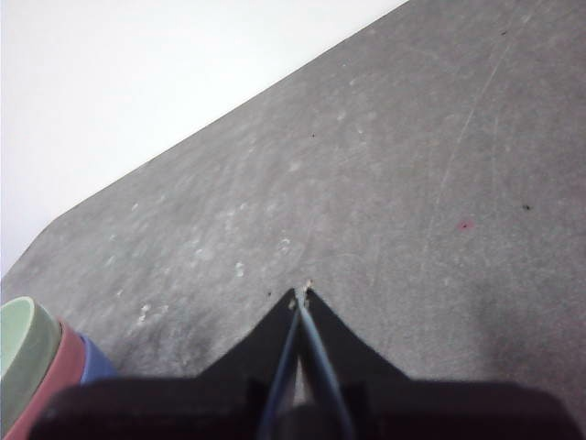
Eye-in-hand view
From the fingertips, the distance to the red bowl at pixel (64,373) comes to twenty centimetres.
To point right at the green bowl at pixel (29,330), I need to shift sixteen centimetres left and eight centimetres down.
